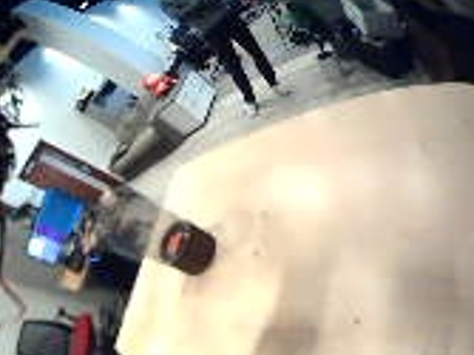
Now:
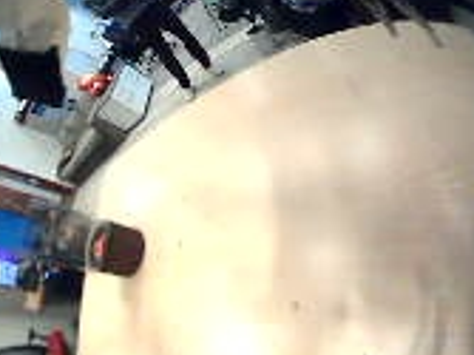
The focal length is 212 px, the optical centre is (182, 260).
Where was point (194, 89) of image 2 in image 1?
[257, 105]
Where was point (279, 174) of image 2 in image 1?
[348, 208]
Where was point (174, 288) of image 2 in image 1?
[238, 290]
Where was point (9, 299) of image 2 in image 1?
[49, 275]
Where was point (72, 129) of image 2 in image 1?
[131, 125]
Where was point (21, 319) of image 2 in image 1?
[56, 296]
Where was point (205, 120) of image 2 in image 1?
[278, 146]
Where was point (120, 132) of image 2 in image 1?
[179, 136]
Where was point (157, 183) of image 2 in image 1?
[230, 194]
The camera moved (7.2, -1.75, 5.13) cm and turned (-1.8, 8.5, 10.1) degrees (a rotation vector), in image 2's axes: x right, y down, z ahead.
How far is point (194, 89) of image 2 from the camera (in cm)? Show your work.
Match in image 1: (257, 105)
Lens distortion: too large to triangulate
Depth ≈ 177.9 cm
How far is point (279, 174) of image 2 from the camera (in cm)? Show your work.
Match in image 1: (348, 208)
Lens distortion: too large to triangulate
Depth ≈ 27.2 cm
